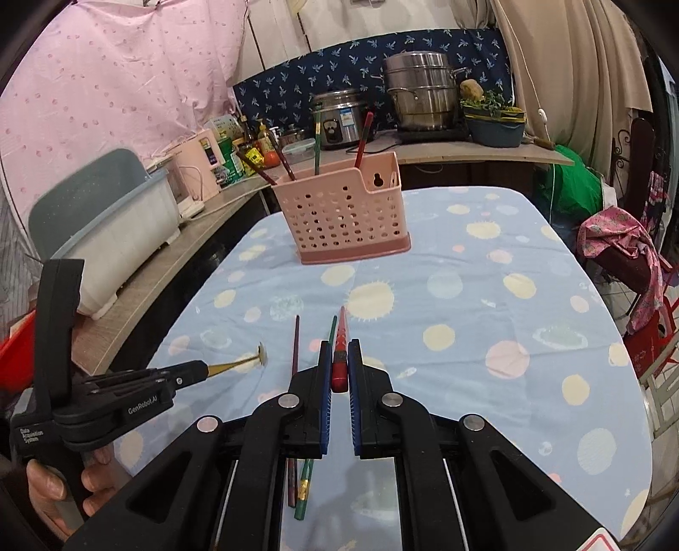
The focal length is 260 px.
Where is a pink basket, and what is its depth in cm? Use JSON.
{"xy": [345, 213], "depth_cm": 37.2}
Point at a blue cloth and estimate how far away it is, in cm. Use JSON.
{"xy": [486, 320], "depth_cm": 26.2}
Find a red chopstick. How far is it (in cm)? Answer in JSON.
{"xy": [361, 146], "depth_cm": 30.4}
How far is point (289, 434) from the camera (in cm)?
6.5
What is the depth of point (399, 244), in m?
0.400
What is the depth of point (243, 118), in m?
1.071
